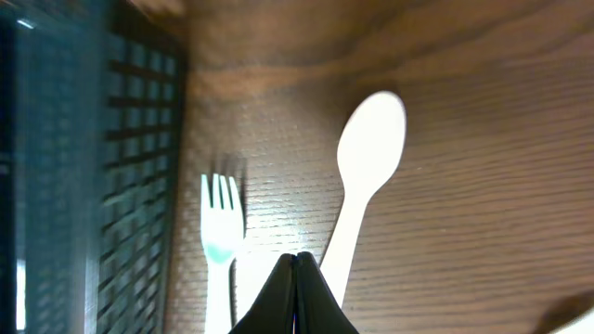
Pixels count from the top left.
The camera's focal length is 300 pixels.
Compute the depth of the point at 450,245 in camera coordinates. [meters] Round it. ~0.17 m.
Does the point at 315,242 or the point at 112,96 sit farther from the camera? The point at 315,242.
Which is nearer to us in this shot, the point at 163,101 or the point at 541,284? The point at 163,101.
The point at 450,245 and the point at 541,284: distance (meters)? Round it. ~0.06 m.
